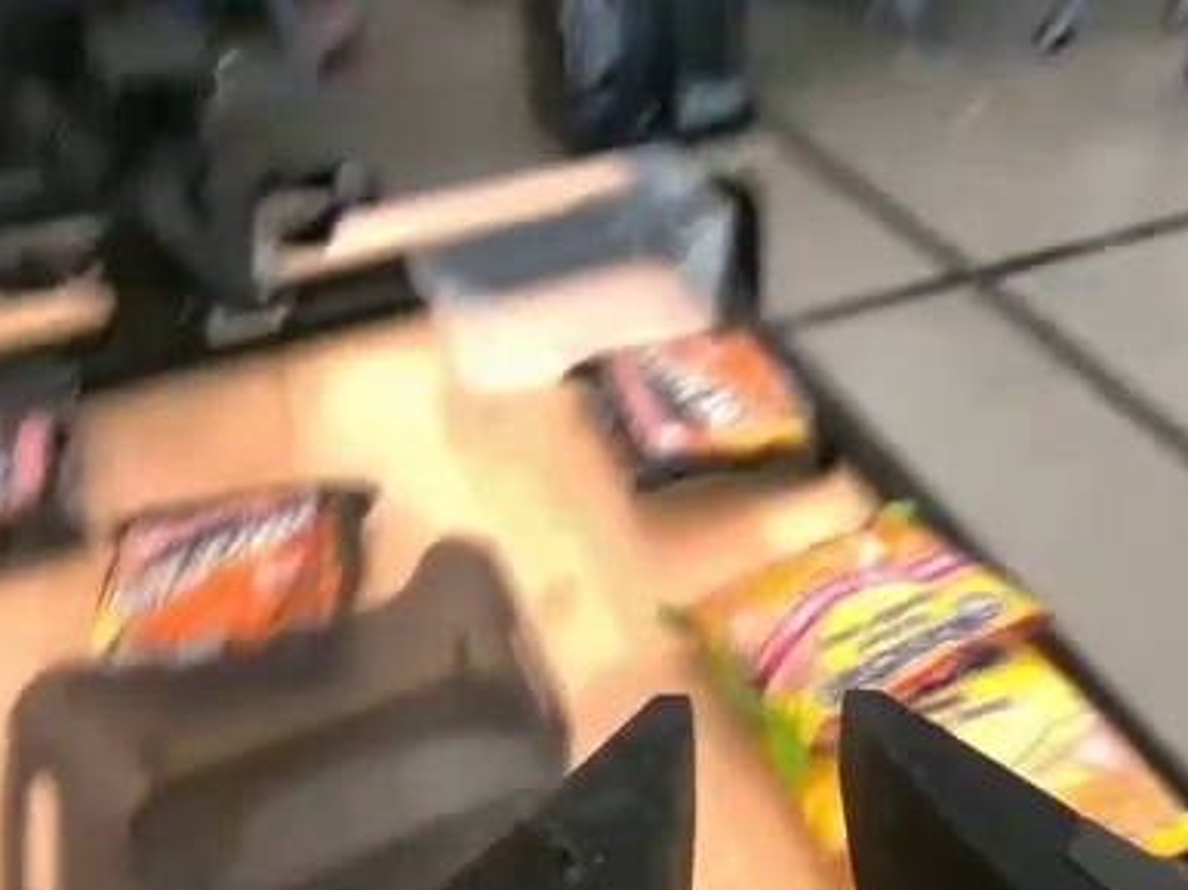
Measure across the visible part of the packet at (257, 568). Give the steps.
Physical span ≈ 12.8 cm
Edge pixels: (99, 602), (358, 547)
Span in the image = √((358 - 99)² + (602 - 547)²) = 265 px
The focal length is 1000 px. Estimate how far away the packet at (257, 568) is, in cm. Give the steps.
Distance = focal length · physical span / span in the image = 1000 · 12.8 / 265 = 48.3 cm
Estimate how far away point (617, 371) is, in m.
0.60
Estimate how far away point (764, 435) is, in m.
0.55
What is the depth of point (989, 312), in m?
2.27
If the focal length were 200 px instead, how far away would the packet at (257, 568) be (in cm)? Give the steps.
Distance = focal length · physical span / span in the image = 200 · 12.8 / 265 = 9.7 cm
